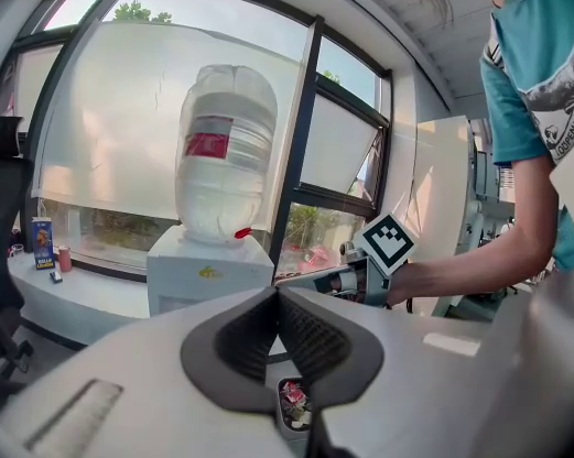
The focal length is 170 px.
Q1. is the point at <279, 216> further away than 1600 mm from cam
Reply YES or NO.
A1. NO.

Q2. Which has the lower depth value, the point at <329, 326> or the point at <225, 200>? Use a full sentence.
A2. Comparing how far the point at <329, 326> and the point at <225, 200> are from the camera, the nearer is the point at <329, 326>.

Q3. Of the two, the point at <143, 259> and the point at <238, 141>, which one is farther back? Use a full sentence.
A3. Between the point at <143, 259> and the point at <238, 141>, the one lying at greater depth is the point at <143, 259>.

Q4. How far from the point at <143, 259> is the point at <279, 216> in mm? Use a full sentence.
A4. From the point at <279, 216> to the point at <143, 259> it is 852 mm.

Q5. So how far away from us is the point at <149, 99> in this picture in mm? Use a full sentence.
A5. The estimated depth of the point at <149, 99> from the camera is 572 mm.

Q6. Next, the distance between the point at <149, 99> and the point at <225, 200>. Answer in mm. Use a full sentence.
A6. In the real scene, the point at <149, 99> and the point at <225, 200> are separated by 903 mm, point to point.

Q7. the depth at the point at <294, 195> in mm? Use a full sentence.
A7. The point at <294, 195> sits 994 mm from the camera.

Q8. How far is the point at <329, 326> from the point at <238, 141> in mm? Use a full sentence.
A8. The straight-line distance between the point at <329, 326> and the point at <238, 141> is 378 mm.

